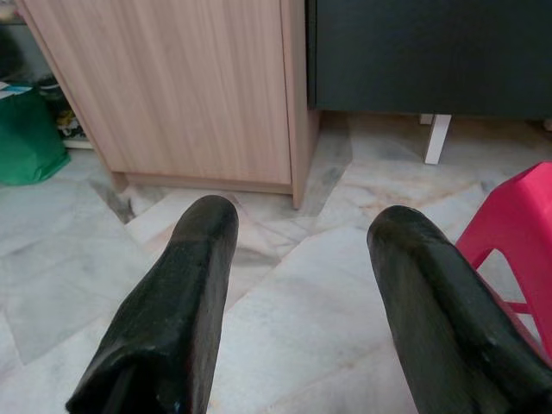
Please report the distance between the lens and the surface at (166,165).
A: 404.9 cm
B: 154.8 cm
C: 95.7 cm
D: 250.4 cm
C

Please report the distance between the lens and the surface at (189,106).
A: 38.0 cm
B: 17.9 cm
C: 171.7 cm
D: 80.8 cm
D

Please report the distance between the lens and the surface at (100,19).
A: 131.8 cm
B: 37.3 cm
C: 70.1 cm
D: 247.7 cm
C

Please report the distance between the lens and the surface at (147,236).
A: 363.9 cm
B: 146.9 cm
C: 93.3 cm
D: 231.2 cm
C

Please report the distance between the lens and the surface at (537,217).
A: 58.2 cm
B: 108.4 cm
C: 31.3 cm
C

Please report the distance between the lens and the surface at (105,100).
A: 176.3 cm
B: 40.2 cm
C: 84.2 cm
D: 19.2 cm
C

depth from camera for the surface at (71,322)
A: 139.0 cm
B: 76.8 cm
B

